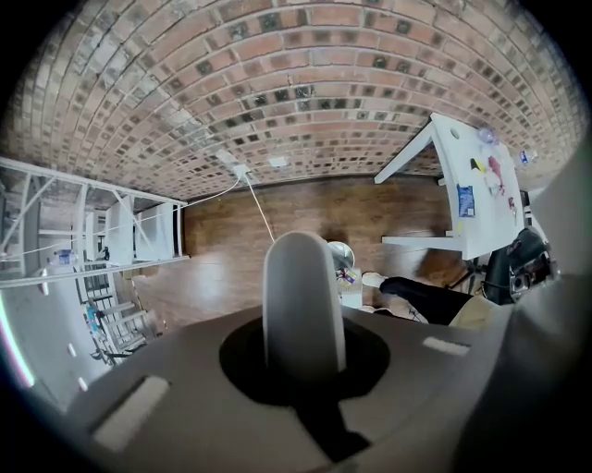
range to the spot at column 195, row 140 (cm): 48
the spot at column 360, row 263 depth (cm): 108
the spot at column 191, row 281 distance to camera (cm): 123
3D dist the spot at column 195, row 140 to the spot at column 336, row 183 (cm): 100
